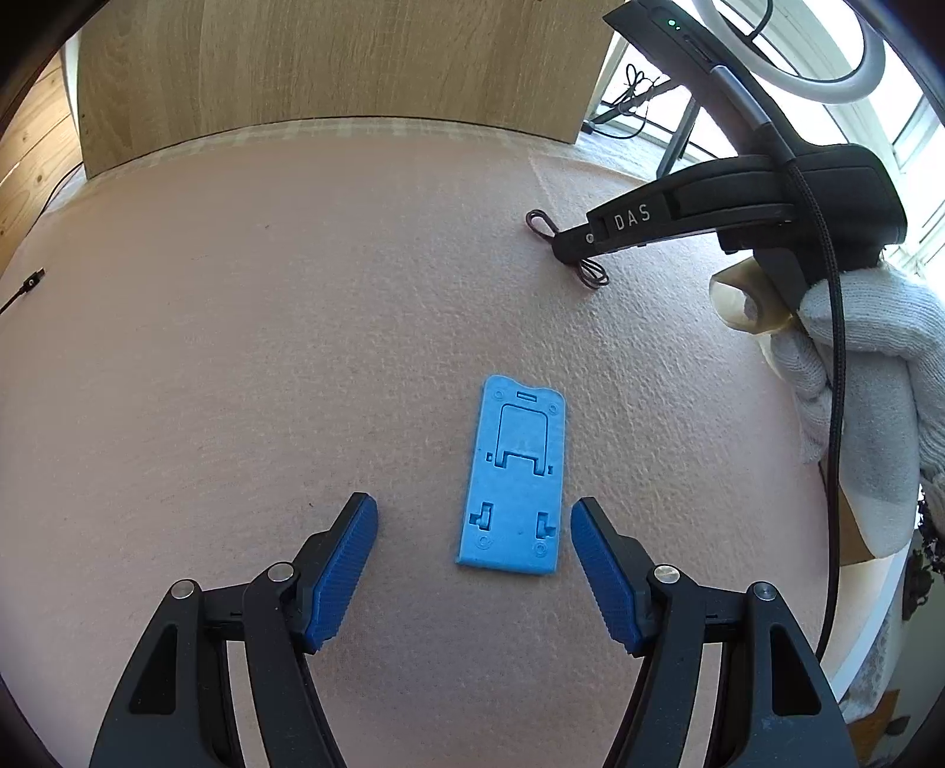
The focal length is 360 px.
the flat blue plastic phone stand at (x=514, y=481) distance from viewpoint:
13.7 centimetres
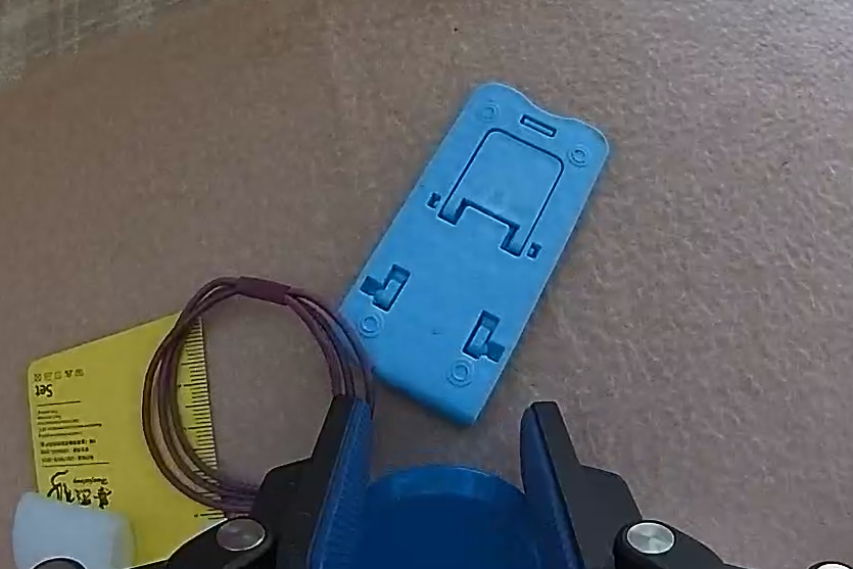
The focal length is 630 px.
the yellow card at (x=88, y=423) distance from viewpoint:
12.9 centimetres
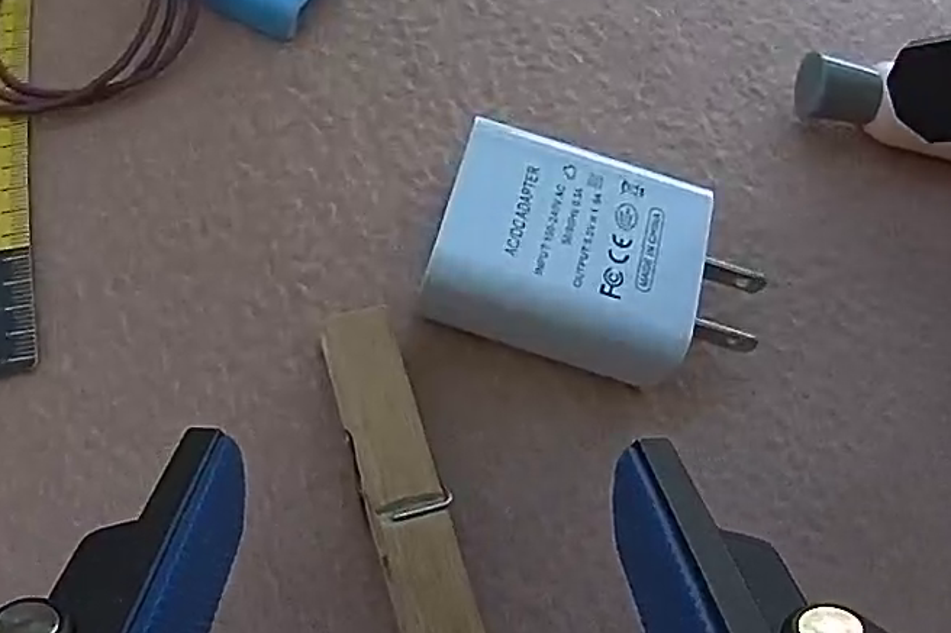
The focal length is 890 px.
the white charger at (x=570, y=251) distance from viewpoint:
14.8 centimetres
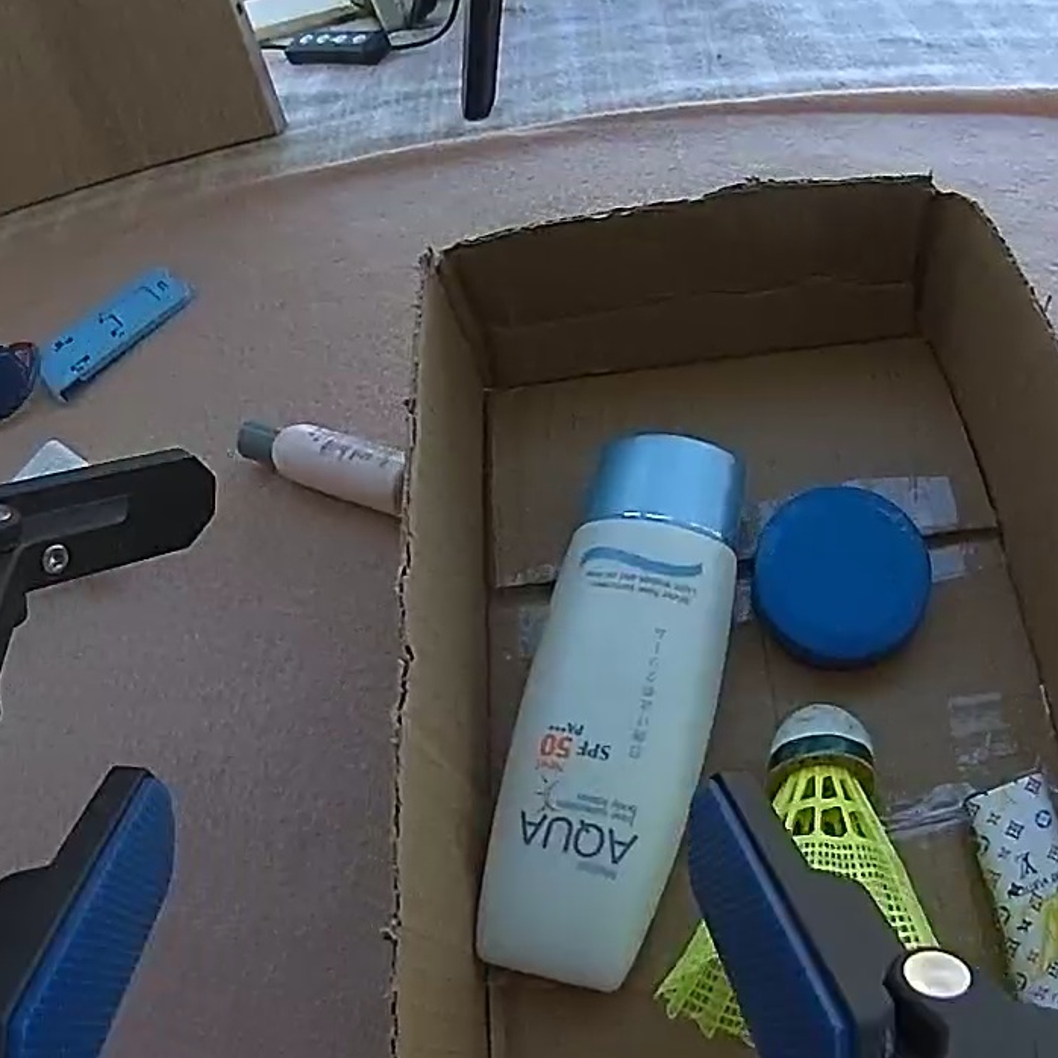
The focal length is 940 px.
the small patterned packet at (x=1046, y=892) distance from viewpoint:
17.0 centimetres
